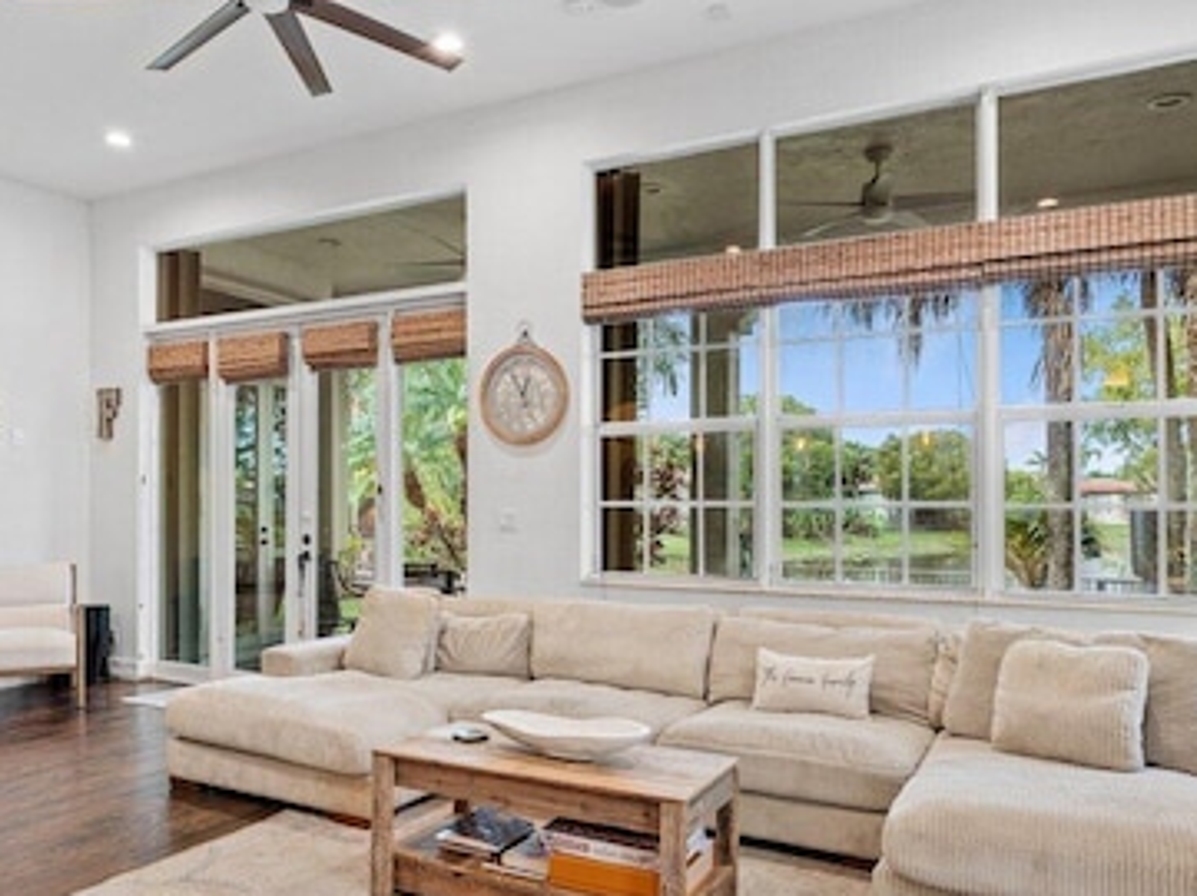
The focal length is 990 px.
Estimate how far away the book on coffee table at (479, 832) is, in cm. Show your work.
Edge pixels: (440, 827), (531, 837)
Physical size ≈ 29.2 cm
Size in the image = sqrt((531 - 440)^2 + (837 - 827)^2) = 92 px
Depth = focal length * physical size / size in the image = 990 * 29.2 / 92 = 314.2 cm
